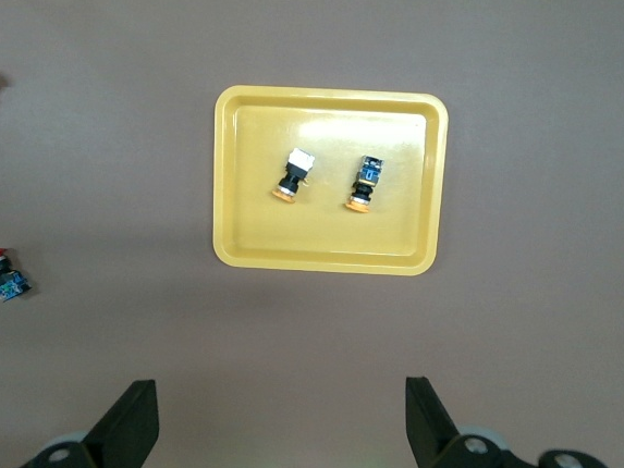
<question>How far back from the lens is the point at 465,229, in cm? Round it. Answer in a sentence.</question>
<answer>I'd say 64 cm.</answer>
<question>Judging from the image, how far is the point at 529,382 from the point at 465,229, in cm? Round it. Answer in a sentence.</question>
<answer>That's roughly 28 cm.</answer>
<question>what is distance between the point at 24,61 and the point at 442,175
[cm] Round it. Tell me briefly.</question>
<answer>Looks like 65 cm.</answer>
<question>Give me the direct distance from the point at 284,409 to the point at 396,39. [cm] Round it. Tell me briefly.</question>
<answer>roughly 61 cm</answer>
<question>At what distance from the camera does the point at 442,175 appear, in cm? Round it. Tell me briefly.</question>
<answer>Depth: 61 cm.</answer>
<question>So is the point at 24,61 further from the camera than 50 cm, would you say? Return a boolean.</question>
<answer>True</answer>
<question>depth of the point at 284,409
[cm] Round it. Tell me briefly.</question>
<answer>Close to 70 cm.</answer>
